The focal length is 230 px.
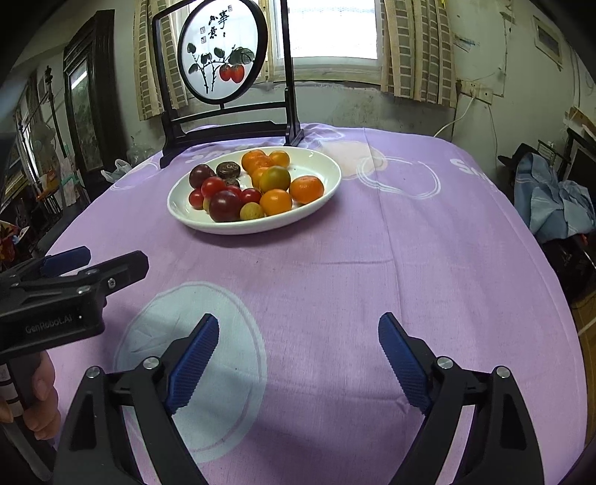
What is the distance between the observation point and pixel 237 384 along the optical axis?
0.487ft

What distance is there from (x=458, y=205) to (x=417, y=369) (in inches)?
12.30

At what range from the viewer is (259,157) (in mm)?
334

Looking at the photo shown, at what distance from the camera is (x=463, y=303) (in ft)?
0.57

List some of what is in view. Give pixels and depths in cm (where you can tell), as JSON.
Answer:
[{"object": "black wooden stand", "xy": [231, 128], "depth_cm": 48.9}, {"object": "white oval plate", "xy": [328, 186]}]

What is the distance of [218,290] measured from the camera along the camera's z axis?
212 mm

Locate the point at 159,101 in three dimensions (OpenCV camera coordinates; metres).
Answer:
(-0.726, -0.794, 0.829)

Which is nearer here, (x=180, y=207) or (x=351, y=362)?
(x=351, y=362)

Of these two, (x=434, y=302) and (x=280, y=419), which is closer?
(x=280, y=419)

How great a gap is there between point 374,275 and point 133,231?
13.80 inches

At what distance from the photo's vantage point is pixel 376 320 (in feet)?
0.59

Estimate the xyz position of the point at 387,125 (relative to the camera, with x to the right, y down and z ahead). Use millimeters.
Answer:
(426, -622, 924)

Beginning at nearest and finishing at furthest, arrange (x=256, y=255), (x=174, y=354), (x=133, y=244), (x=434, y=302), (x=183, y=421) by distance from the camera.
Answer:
(x=174, y=354)
(x=183, y=421)
(x=434, y=302)
(x=256, y=255)
(x=133, y=244)

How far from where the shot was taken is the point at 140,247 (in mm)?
266

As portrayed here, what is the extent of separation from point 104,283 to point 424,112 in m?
1.22

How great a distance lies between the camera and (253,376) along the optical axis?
153 millimetres

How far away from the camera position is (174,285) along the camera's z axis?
0.716 feet

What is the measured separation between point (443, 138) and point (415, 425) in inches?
46.45
